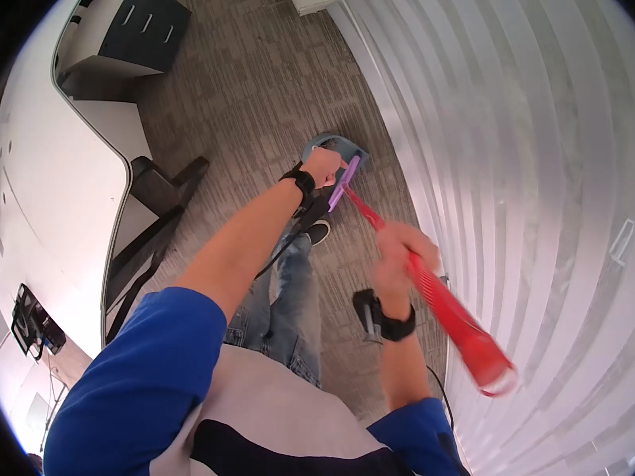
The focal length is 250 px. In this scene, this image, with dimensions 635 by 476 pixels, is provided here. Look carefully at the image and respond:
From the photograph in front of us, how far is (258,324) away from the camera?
516 millimetres

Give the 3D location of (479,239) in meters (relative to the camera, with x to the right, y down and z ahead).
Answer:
(0.572, 0.000, 0.734)

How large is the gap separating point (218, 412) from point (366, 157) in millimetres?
1111

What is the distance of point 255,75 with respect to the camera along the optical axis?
0.938m

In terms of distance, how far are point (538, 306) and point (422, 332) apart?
3.733 ft

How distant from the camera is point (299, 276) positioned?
2.728 ft

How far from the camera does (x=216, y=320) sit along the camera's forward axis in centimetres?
17.3

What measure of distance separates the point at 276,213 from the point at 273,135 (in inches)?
35.03

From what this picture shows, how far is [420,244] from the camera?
236 mm

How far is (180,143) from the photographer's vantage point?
1.031 metres

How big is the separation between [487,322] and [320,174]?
3.001 ft

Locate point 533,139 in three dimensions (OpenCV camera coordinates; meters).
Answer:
(0.451, -0.218, 0.333)

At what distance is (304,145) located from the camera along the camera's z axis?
1.062 meters

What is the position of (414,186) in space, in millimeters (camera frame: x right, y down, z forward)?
(469, -254, 1104)

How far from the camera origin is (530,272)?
0.473m

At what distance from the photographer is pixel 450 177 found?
0.820 meters
